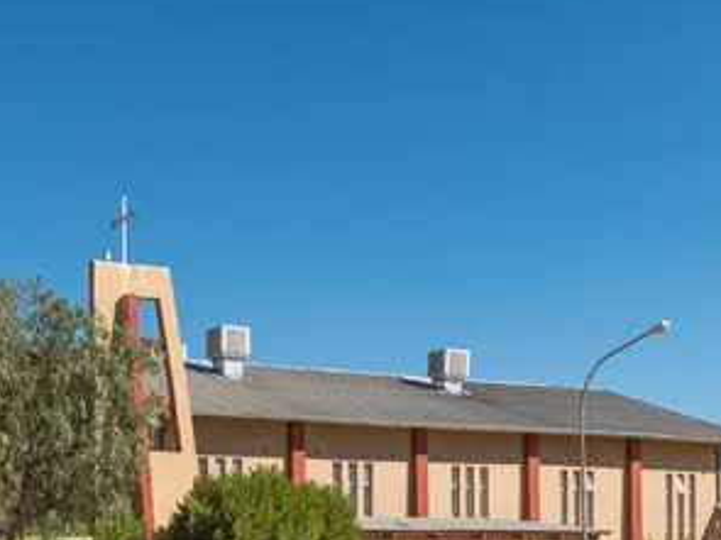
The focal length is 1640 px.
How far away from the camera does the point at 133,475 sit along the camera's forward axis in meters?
38.1

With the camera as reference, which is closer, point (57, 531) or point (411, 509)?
point (57, 531)

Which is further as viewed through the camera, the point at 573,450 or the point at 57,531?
the point at 573,450

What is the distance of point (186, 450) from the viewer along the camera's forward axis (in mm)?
39784

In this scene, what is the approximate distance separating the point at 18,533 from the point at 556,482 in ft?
75.6

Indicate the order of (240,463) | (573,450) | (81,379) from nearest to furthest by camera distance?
(81,379) < (240,463) < (573,450)

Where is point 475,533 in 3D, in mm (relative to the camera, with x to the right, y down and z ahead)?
(3334, 7716, 48410)

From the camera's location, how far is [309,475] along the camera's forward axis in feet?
159

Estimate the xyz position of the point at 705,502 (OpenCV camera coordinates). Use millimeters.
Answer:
(12116, 8203, 59190)

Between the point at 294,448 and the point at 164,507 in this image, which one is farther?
the point at 294,448

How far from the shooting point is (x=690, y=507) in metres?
58.7

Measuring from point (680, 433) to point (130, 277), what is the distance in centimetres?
2507

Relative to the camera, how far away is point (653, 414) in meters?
60.6

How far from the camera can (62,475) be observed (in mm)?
36936

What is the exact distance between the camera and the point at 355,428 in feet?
163

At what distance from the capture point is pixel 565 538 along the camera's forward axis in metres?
51.4

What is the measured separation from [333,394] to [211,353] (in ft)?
13.4

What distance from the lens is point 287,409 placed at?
47799 millimetres

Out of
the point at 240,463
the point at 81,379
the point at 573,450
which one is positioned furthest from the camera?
the point at 573,450

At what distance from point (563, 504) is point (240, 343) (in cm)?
1268

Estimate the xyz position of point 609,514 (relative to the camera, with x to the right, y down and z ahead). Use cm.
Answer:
(837, 825, 5630)

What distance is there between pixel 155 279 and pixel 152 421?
3.72m

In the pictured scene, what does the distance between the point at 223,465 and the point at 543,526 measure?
35.0 ft
